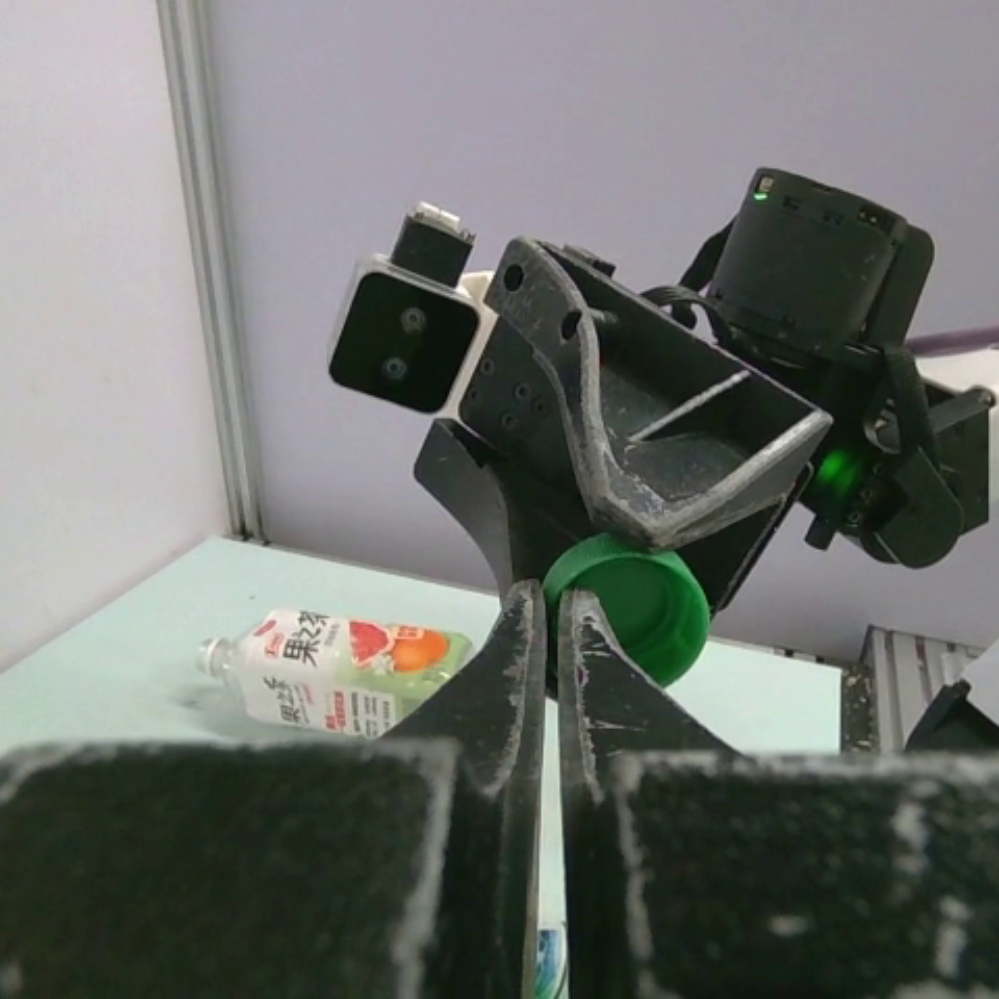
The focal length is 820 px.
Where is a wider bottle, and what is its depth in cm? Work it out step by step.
Position in the image: (304, 671)
Edges: (323, 729), (339, 619)
Apparent size = √((339 - 323)² + (729 - 619)²) = 111 px
Real size ≈ 8.5 cm
Depth = focal length · real size / apparent size = 820 · 8.5 / 111 = 62.8 cm
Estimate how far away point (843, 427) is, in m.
0.303
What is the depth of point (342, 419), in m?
0.902
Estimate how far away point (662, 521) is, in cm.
14.2
